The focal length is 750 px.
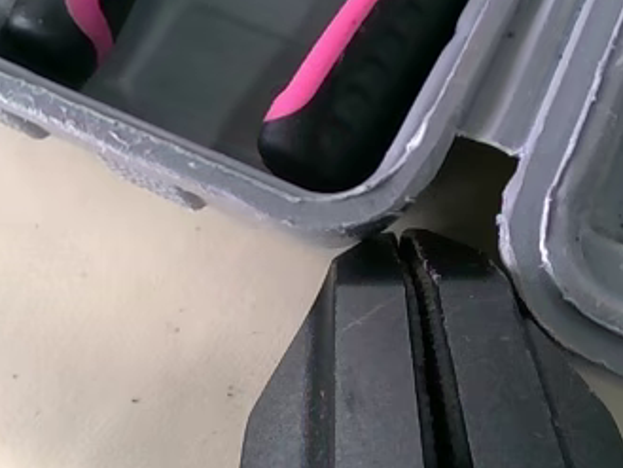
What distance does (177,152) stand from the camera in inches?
3.59

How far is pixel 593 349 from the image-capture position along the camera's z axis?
7.8 centimetres

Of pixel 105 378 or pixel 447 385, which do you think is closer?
pixel 447 385

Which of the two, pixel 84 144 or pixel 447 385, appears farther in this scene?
pixel 84 144

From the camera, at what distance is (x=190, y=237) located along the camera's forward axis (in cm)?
10.2

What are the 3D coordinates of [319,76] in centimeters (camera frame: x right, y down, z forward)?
(0.1, -1.9, 9.1)

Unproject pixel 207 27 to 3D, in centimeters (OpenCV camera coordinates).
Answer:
(-1.4, -2.9, 10.3)

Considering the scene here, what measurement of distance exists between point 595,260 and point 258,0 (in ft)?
0.186

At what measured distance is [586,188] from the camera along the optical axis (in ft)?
0.272

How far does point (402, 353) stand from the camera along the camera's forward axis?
2.86 inches

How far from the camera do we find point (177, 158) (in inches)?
3.59

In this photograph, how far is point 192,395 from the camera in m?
0.099

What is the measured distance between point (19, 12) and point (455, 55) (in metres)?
0.058

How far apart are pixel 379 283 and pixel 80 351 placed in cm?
4.3

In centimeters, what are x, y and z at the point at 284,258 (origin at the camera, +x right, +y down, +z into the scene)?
(-0.3, 0.3, 10.0)

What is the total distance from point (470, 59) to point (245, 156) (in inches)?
1.22

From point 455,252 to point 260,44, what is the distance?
0.039 m

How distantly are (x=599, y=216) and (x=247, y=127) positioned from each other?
46 millimetres

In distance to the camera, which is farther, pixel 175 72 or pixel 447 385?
pixel 175 72

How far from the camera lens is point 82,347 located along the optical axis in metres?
0.102

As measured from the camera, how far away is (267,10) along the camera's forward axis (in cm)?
10.3
